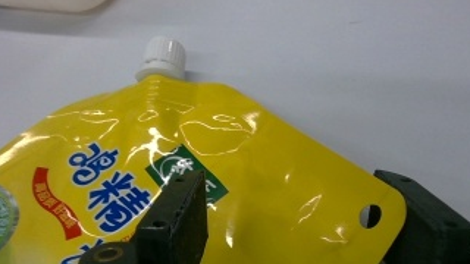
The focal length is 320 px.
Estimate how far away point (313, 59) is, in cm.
15.9
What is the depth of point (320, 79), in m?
0.152
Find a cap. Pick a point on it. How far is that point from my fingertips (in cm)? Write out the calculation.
Where the fingertips would meet: pixel (286, 191), depth ≈ 11.2 cm
Cap: pixel (165, 52), depth ≈ 14.7 cm
Ahead = object depth − fingertip depth = 14.7 − 11.2 = 3.5 cm
Right of the fingertips ≈ -5.3 cm
Down from the fingertips ≈ -6.2 cm
Distance = √(ahead² + right² + down²) = √(3.5² + (-5.3)² + (-6.2)²) = 8.9 cm
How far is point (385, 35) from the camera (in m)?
0.160
